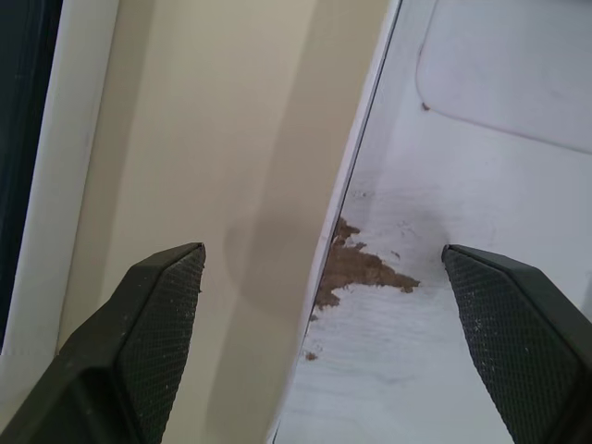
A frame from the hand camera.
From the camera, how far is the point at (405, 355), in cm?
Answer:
About 11.0 cm.
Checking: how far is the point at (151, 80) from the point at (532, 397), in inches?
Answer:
About 5.0 in.
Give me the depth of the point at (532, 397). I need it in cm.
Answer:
About 6.5 cm.
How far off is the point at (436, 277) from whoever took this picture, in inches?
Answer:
About 4.2 in.
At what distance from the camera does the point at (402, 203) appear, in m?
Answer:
About 0.106 m.
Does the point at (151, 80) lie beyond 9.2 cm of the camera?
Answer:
Yes.
